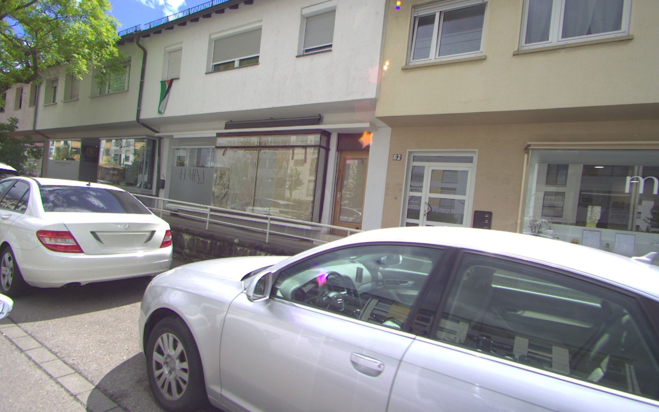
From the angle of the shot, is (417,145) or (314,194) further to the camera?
(314,194)

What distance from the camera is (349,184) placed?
31.0 feet

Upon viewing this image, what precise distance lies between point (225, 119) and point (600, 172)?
11.5 metres

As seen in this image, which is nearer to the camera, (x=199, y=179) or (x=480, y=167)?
(x=480, y=167)

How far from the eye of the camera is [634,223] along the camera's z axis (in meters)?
11.0

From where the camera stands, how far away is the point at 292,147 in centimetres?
955

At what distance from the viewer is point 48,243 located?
3.78m

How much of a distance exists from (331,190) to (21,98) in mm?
21315

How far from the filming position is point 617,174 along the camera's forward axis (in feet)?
30.7

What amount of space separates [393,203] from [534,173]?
10.1 feet

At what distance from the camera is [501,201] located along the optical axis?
23.6ft

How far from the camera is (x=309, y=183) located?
30.6ft

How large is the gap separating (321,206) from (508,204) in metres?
4.69

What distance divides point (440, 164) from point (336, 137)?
2963 mm

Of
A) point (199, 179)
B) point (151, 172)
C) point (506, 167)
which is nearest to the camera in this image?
point (506, 167)

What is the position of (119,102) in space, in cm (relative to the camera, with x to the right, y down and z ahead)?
(-850, -436, 1364)

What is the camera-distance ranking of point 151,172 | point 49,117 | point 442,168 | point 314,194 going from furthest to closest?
point 49,117, point 151,172, point 314,194, point 442,168

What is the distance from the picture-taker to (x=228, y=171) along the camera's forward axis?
11.1 metres

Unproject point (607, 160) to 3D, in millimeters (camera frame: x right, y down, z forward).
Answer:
(4879, -932, 5991)

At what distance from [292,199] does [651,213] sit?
1132 centimetres

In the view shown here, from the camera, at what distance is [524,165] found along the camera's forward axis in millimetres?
6991

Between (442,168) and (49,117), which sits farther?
(49,117)

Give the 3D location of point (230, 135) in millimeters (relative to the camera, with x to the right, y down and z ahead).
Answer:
(-3277, -2492, 11021)
